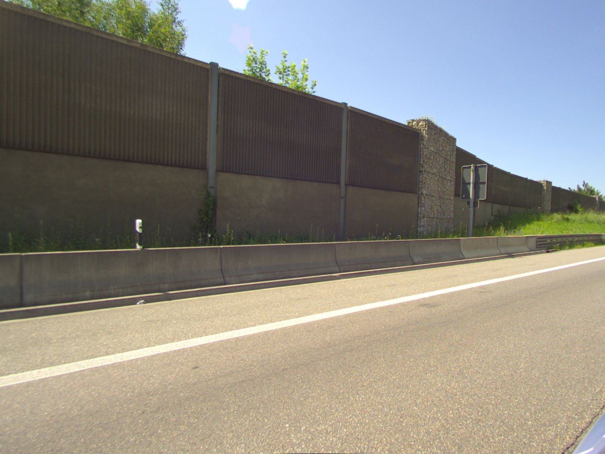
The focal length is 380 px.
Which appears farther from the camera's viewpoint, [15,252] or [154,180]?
[154,180]

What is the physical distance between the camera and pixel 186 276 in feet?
25.9

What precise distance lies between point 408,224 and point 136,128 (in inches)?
447

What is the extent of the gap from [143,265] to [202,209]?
2981 mm

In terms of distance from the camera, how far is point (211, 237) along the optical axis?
10.3 metres

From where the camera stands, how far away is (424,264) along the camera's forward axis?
12.7 meters

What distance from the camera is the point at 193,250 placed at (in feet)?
26.6

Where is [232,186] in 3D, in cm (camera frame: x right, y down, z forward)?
(-198, -111, 1073)

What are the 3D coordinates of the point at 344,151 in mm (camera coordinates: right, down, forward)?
(1505, -2600, 13426)

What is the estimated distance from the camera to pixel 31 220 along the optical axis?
313 inches

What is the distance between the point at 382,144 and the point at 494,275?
6555 millimetres

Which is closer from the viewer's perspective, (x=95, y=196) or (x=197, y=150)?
(x=95, y=196)

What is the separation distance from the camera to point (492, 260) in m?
14.8

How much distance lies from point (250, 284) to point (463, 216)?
18.1 meters

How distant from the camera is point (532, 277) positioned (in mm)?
10185

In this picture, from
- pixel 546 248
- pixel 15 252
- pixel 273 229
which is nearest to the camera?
pixel 15 252

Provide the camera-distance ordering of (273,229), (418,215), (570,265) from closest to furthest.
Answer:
(273,229)
(570,265)
(418,215)

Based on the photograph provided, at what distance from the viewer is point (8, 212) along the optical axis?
25.4ft

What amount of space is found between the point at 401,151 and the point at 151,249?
11297 mm

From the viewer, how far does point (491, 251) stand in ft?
53.8

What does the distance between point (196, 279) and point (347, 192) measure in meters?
7.11

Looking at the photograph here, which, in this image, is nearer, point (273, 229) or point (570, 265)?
point (273, 229)

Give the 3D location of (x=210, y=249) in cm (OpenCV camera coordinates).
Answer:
(-202, 47, 833)
